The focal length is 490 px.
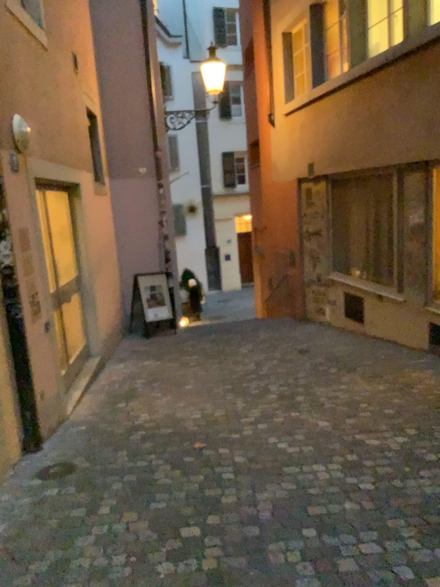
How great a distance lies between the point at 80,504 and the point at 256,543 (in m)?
1.07

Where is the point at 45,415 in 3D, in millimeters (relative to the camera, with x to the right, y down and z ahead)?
(-1406, 1038, 3980)

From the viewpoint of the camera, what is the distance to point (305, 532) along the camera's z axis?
2.35 m

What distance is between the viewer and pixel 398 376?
15.6 feet

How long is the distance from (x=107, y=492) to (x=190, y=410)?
1540mm

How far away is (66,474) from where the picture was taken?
3.17 metres

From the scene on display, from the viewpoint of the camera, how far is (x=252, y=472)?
3.04 metres

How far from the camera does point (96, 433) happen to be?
392cm

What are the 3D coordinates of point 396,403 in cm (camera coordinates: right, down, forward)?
(147, 96, 405)

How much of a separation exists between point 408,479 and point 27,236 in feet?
10.4

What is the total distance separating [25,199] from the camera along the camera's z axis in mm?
3879

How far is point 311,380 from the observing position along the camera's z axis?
16.4 feet

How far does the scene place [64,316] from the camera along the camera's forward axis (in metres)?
4.86

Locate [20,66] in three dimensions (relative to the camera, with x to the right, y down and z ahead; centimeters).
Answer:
(-161, -178, 397)

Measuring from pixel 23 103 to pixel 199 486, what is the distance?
3321 millimetres

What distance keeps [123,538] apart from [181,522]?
293 mm

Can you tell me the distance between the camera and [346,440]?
3.44m

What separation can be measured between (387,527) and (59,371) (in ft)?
10.4
